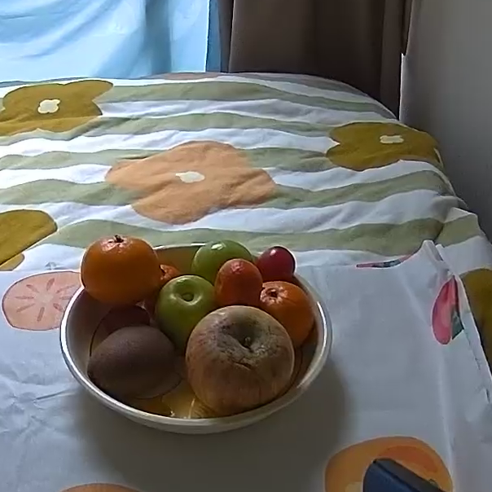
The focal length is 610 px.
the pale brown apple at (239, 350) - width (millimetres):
70
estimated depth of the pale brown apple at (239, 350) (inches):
14.9
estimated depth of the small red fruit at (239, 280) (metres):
0.423
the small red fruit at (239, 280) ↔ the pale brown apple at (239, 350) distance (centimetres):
6.6
